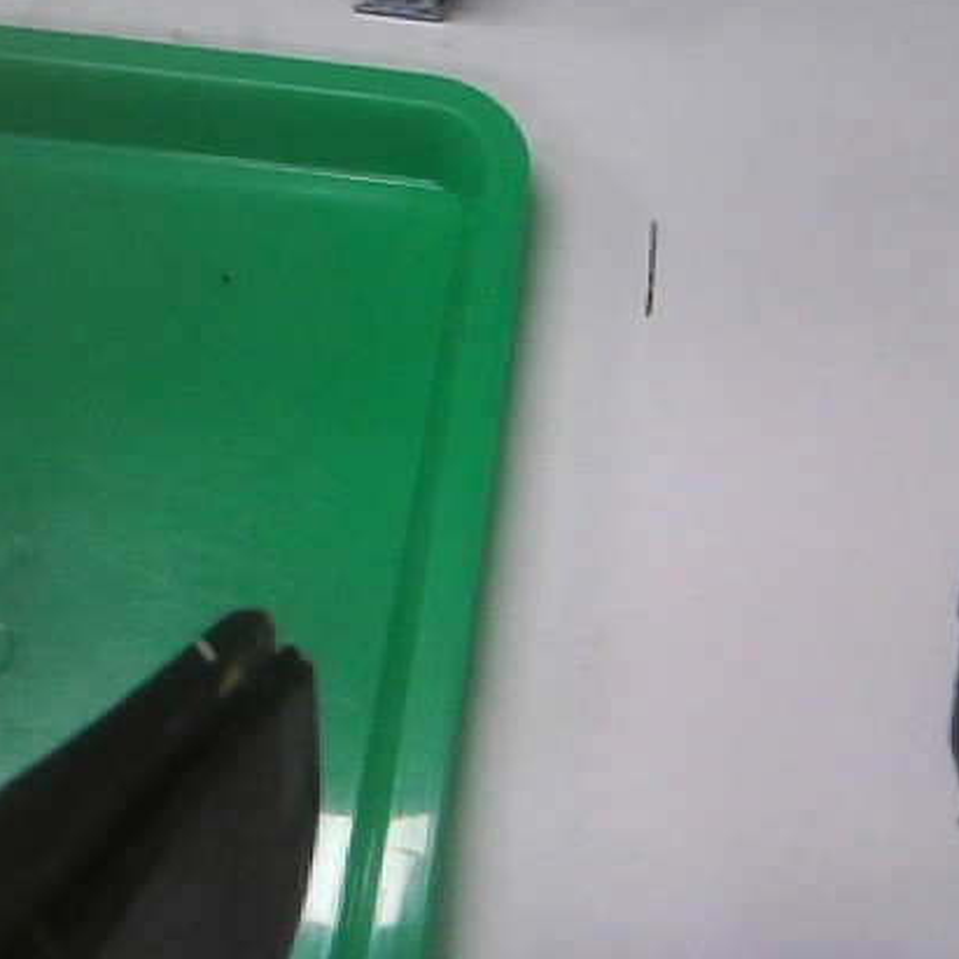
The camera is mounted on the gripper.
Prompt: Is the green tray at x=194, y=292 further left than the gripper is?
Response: Yes

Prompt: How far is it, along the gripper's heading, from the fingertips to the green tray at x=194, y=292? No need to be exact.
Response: About 10 inches

